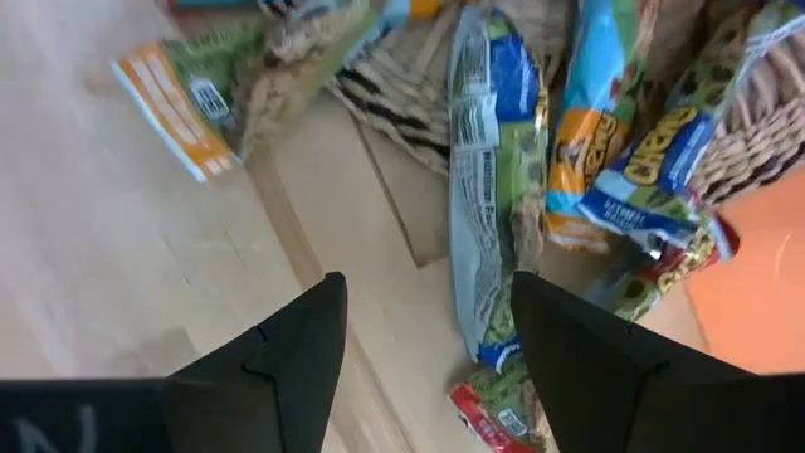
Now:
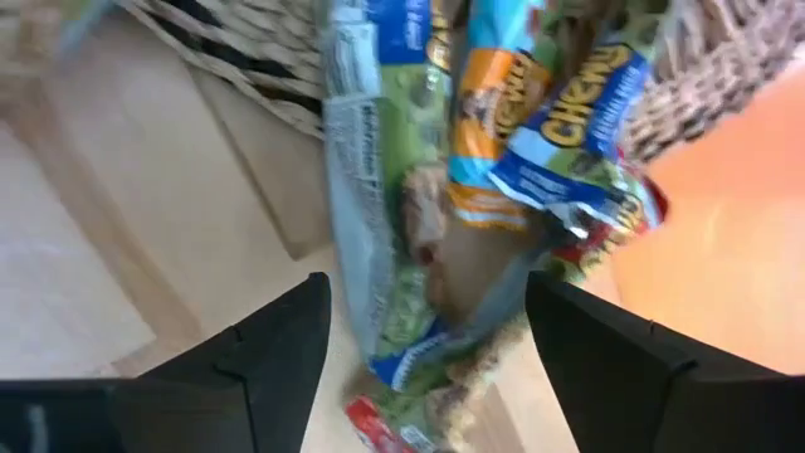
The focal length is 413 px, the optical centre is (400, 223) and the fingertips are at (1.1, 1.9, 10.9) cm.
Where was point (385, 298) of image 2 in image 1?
[492, 298]
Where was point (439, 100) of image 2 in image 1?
[542, 148]
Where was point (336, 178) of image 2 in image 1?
[455, 205]
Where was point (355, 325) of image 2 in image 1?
[461, 322]
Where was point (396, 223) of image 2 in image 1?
[507, 239]
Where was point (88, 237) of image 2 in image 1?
[280, 240]
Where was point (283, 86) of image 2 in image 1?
[421, 136]
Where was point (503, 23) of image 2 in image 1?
[593, 90]
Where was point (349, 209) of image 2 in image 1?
[463, 229]
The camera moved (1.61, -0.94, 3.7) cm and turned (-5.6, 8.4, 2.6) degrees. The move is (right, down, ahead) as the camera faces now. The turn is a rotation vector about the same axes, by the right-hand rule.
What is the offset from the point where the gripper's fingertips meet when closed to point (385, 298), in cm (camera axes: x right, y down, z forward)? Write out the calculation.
Same point in image 1: (492, 298)
Lens distortion: small
Corrected for the turn = (492, 298) rotated by (5.6, -8.4, -2.6) degrees = (432, 253)
Parallax in x = 432 - 385 = 47 px
Pixels from centre = 432 - 400 = 32 px
Depth = (focal length * move right - pixels from centre * move ahead) / parallax = (413 * 1.61 - 32 * 3.7) / 47 = (664.93 - 118.4) / 47 = 546.53 / 47 = 11.6 cm
Right of the camera = (x - centre x) * depth / focal length = (385 - 400) * 11.6 / 413 = -0.4 cm
Down from the camera = (y - centre y) * depth / focal length = (298 - 223) * 11.6 / 413 = 2.1 cm
From the fingertips = (right, down, depth) - fingertips = (-0.4, 2.1, 11.6) - (1.1, 1.9, 10.9) = (-1.5, 0.2, 0.7) cm
Would the fingertips close on that exact spot? maybe
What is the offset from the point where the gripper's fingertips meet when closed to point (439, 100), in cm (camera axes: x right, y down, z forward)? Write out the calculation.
Same point in image 1: (542, 148)
Lens distortion: small
Corrected for the turn = (542, 148) rotated by (5.6, -8.4, -2.6) degrees = (475, 104)
Parallax in x = 475 - 439 = 36 px
Pixels from centre = 475 - 400 = 75 px
Depth = (focal length * move right - pixels from centre * move ahead) / parallax = (413 * 1.61 - 75 * 3.7) / 36 = (664.93 - 277.5) / 36 = 387.43 / 36 = 10.8 cm
Right of the camera = (x - centre x) * depth / focal length = (439 - 400) * 10.8 / 413 = 1.0 cm
Down from the camera = (y - centre y) * depth / focal length = (100 - 223) * 10.8 / 413 = -3.2 cm
From the fingertips = (right, down, depth) - fingertips = (1.0, -3.2, 10.8) - (1.1, 1.9, 10.9) = (-0.1, -5.1, -0.1) cm
Would the fingertips close on that exact spot? no
